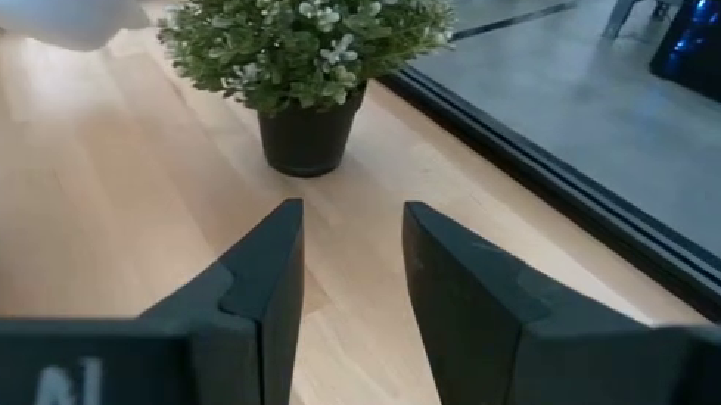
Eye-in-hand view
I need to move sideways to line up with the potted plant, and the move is 0.3 inches left.
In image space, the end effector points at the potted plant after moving up.
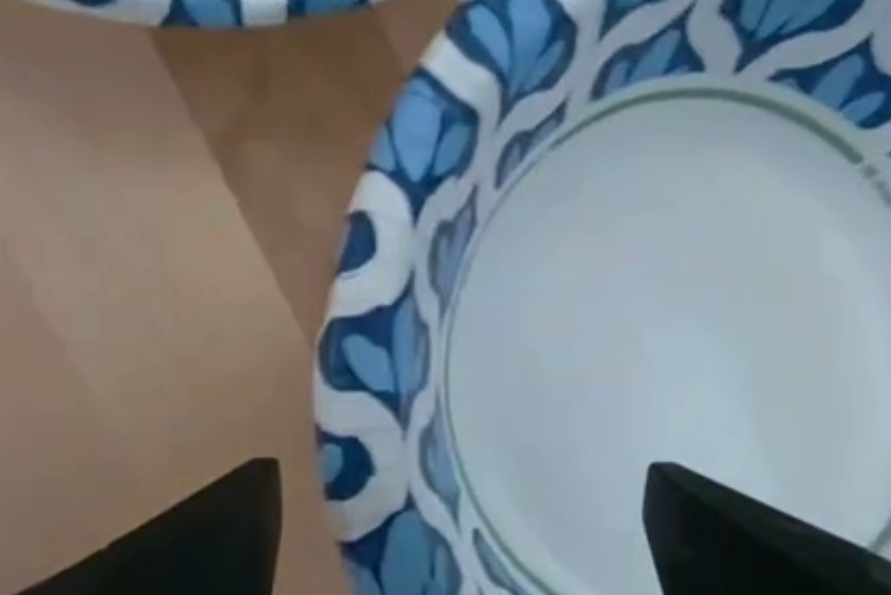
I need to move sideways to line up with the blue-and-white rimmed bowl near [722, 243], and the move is 2.6 inches right.
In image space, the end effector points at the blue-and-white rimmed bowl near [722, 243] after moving up.
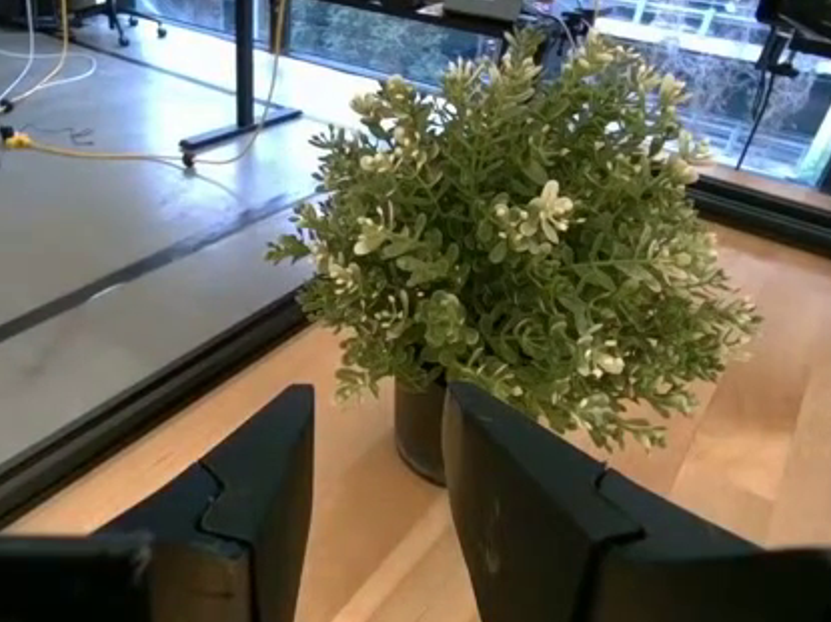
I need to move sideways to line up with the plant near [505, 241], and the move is 2.1 inches right.
